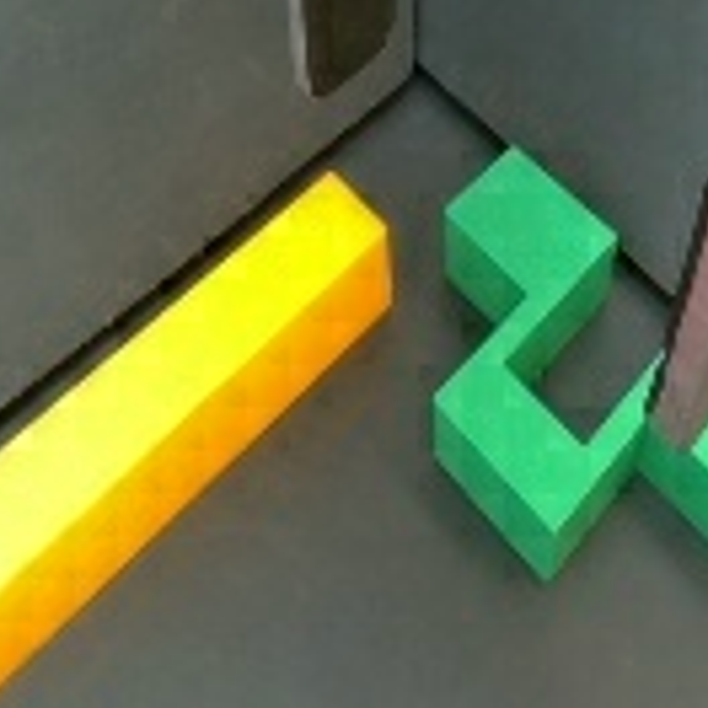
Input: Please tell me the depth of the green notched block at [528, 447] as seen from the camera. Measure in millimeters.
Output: 298 mm.
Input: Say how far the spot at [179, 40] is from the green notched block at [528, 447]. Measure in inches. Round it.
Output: 8 in.
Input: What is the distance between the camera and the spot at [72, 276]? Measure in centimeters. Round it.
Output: 36 cm.
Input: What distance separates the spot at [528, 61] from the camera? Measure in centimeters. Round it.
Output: 40 cm.
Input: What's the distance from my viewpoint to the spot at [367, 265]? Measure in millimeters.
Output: 347 mm.
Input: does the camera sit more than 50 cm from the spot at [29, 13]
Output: No.
